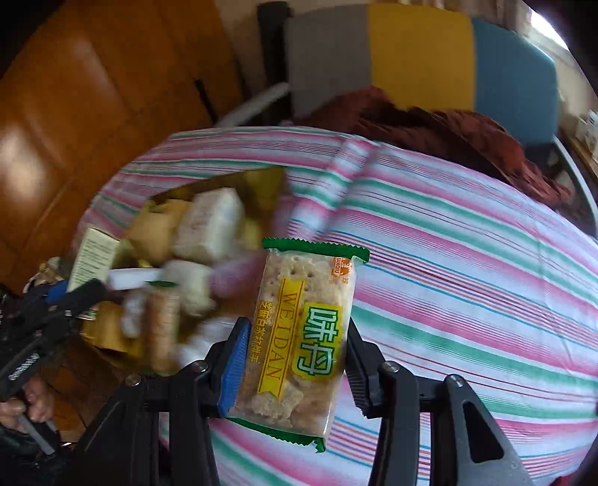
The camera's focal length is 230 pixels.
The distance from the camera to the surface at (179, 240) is 246 millimetres.
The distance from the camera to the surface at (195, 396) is 61 millimetres.
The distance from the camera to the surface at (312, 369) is 95 millimetres.
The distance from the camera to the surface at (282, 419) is 88 millimetres.
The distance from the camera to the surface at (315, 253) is 120 millimetres.
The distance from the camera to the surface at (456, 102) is 490 millimetres.
